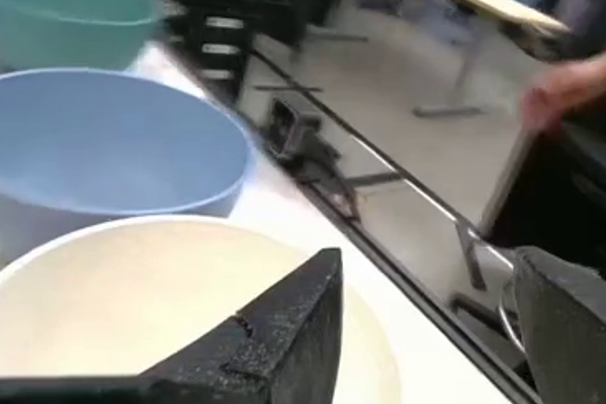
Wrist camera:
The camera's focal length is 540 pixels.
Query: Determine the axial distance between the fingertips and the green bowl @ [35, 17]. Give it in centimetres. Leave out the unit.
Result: 31.1
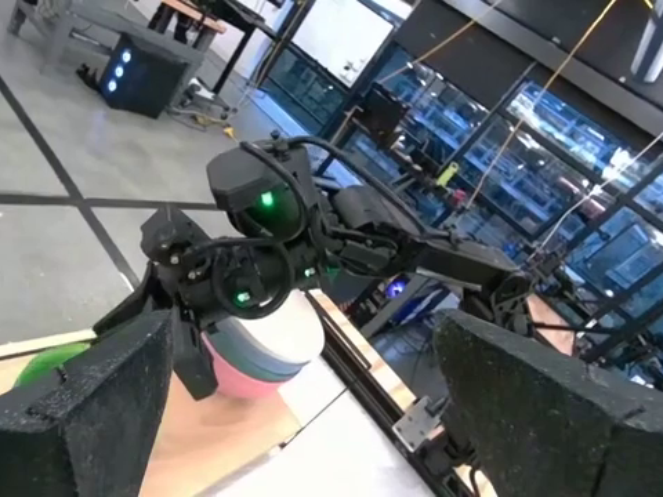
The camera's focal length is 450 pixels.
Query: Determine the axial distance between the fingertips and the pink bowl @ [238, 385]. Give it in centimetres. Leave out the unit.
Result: 33.6
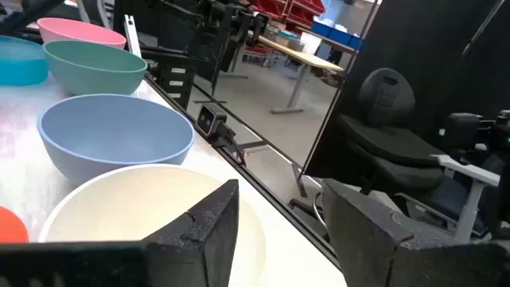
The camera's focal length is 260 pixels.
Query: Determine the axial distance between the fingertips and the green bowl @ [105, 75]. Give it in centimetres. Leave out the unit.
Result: 32.1
